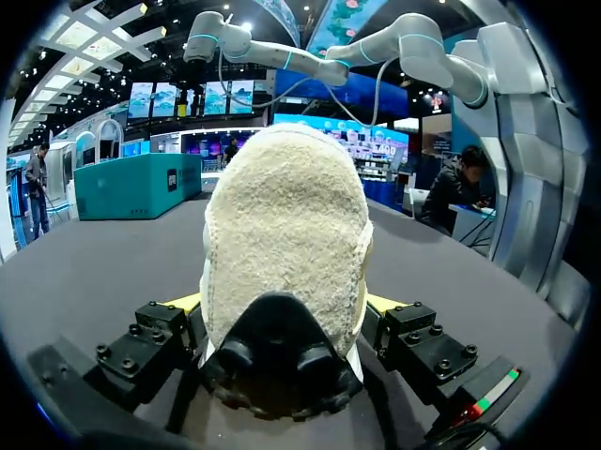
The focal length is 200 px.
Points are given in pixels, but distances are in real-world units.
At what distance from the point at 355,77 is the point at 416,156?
3319 millimetres

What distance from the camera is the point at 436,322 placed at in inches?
4.79

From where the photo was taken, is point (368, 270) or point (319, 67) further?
point (319, 67)

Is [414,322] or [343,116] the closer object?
[414,322]

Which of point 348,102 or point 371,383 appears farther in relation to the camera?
point 348,102

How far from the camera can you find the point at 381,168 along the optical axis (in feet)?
8.272

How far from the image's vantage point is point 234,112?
15.075 ft

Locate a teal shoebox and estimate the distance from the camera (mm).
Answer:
[132,186], 311 mm

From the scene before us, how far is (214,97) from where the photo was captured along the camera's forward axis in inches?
168.35

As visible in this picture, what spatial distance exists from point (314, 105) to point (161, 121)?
4385mm

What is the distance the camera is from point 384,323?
0.072 m

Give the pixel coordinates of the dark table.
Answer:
(102, 271)

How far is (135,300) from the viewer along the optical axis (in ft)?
0.421

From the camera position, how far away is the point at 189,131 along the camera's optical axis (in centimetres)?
451.1

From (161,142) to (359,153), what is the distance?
512.2 cm

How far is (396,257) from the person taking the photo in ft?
0.791

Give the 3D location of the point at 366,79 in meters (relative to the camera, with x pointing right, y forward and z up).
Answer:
(1.000, 2.067, 2.009)

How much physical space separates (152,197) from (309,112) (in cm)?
303.3

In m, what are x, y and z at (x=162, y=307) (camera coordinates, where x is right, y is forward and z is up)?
(-0.056, 0.066, -0.035)

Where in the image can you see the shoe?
(286, 233)
